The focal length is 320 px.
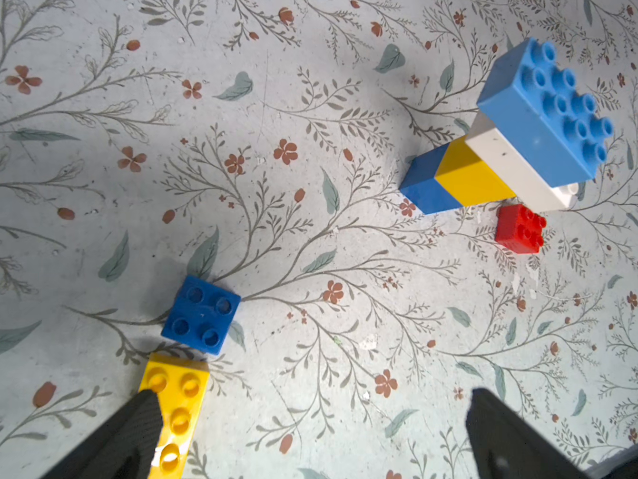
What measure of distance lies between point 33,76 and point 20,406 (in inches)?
6.17

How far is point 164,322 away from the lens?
0.181 m

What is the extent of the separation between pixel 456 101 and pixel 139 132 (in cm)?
25.4

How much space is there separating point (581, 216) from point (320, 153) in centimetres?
30.0

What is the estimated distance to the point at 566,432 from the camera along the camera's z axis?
308 millimetres

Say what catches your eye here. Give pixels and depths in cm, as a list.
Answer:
- dark blue square brick (201, 314): 17.2 cm

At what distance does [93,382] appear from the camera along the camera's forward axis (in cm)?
16.6

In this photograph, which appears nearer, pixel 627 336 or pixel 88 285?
pixel 88 285

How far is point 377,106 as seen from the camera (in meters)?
0.248

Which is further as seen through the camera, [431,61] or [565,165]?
[431,61]

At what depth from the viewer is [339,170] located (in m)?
0.232

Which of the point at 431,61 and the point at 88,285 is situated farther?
the point at 431,61

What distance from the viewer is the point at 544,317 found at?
0.308 meters

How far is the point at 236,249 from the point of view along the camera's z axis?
0.199 metres

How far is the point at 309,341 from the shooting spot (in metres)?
0.215

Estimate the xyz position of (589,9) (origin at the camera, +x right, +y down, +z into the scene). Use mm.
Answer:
(324, -258, 379)

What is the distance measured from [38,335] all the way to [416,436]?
24.5cm

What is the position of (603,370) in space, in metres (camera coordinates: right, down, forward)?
(0.288, 0.123, 0.338)
